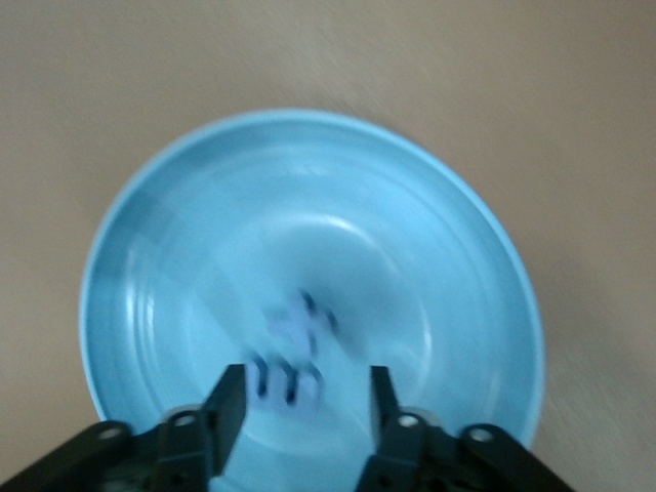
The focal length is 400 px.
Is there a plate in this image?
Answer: yes
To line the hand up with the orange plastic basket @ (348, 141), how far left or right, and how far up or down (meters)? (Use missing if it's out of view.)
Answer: missing
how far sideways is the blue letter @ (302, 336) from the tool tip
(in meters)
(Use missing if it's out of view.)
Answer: left by 0.003 m
